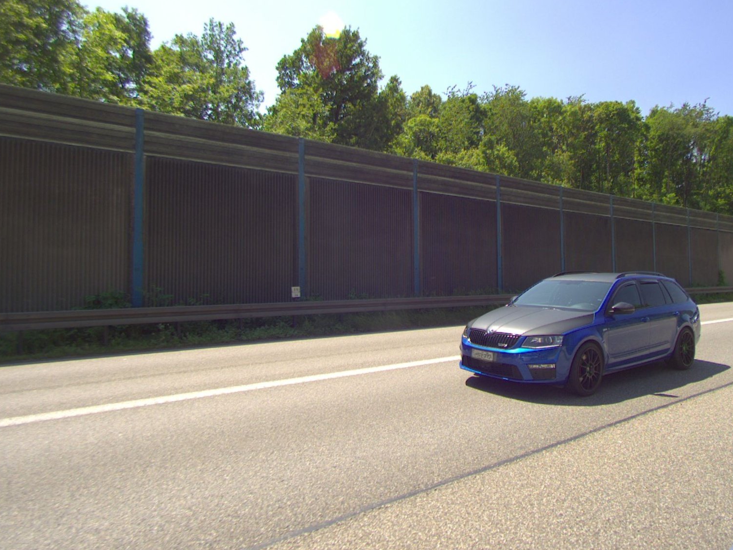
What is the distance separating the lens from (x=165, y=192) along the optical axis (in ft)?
37.4

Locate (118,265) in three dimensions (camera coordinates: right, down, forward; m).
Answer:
(-5.41, -0.20, 10.86)

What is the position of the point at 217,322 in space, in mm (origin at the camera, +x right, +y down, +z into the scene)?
(-3497, 1075, 11549)

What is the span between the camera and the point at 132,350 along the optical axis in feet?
30.4

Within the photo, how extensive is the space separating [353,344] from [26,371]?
17.3 feet

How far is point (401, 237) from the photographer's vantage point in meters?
15.1

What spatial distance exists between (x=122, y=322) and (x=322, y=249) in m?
5.51

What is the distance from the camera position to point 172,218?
11.5 metres

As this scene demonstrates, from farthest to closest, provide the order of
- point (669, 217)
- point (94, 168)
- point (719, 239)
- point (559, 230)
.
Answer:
point (719, 239) > point (669, 217) > point (559, 230) > point (94, 168)

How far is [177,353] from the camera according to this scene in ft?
29.2

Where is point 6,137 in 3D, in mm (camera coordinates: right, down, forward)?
(-7099, -2619, 9894)

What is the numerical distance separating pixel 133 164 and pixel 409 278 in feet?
26.8

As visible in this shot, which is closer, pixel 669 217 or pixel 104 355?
pixel 104 355

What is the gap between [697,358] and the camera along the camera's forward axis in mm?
7901

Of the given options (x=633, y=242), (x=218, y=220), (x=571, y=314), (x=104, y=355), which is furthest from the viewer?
(x=633, y=242)

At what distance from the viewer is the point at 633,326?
6237 mm

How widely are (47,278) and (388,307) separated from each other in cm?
768

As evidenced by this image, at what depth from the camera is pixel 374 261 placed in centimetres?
1452

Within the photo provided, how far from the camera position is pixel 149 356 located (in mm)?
8634

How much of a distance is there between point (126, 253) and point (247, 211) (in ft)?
9.63

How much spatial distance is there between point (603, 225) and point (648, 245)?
4.14 metres

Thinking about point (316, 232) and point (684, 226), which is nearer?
point (316, 232)

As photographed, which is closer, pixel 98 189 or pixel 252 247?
pixel 98 189
